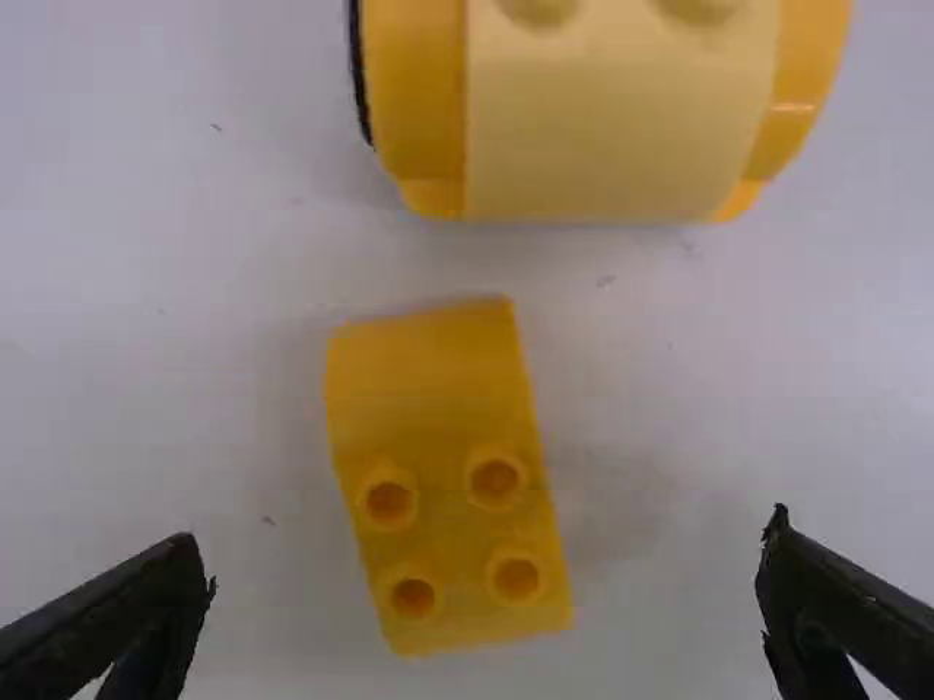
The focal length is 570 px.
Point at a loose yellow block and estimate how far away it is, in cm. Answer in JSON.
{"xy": [445, 473], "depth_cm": 8.7}
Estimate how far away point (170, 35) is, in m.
0.092
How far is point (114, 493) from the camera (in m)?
0.109
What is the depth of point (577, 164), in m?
0.067
